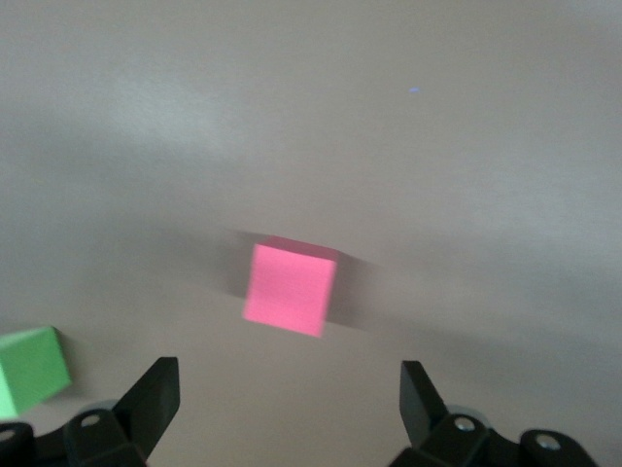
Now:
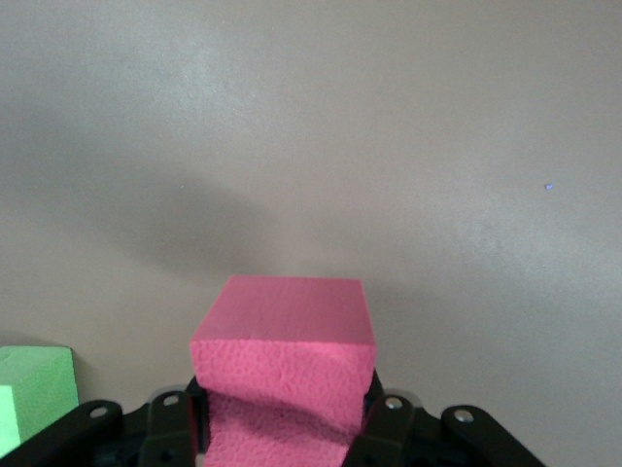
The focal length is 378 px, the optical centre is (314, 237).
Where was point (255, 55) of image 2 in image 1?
[142, 45]
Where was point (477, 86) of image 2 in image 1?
[325, 19]
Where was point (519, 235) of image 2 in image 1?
[399, 138]
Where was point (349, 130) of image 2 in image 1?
[230, 85]
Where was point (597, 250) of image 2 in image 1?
[474, 135]
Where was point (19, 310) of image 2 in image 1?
[7, 302]
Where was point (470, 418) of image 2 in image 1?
on the gripper
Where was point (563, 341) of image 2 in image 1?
[470, 227]
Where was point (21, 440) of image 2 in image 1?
[12, 397]
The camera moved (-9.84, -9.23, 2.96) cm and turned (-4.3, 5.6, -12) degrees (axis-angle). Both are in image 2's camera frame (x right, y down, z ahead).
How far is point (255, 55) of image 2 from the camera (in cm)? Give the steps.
In image 1: (142, 45)
Lens distortion: small
With the camera's turn undone = (142, 45) rotated by (4.3, -5.6, 12) degrees = (138, -42)
Shift in x = 138 - 255 = -117 px
Pixels from centre = 138 - 314 = -176 px
Depth = (focal length · move right - pixels from centre · move ahead) / shift = (378 · (-9.84) - (-176) · 2.96) / (-117) = (-3719.52 - (-520.96)) / (-117) = -3198.56 / (-117) = 27.3 cm
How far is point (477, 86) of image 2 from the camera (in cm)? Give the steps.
In image 1: (325, 19)
Lens distortion: small
With the camera's turn undone = (325, 19) rotated by (4.3, -5.6, 12) degrees = (338, -16)
Shift in x = 338 - 477 = -139 px
Pixels from centre = 338 - 314 = 24 px
Depth = (focal length · move right - pixels from centre · move ahead) / shift = (378 · (-9.84) - 24 · 2.96) / (-139) = (-3719.52 - 71.04) / (-139) = -3790.56 / (-139) = 27.3 cm
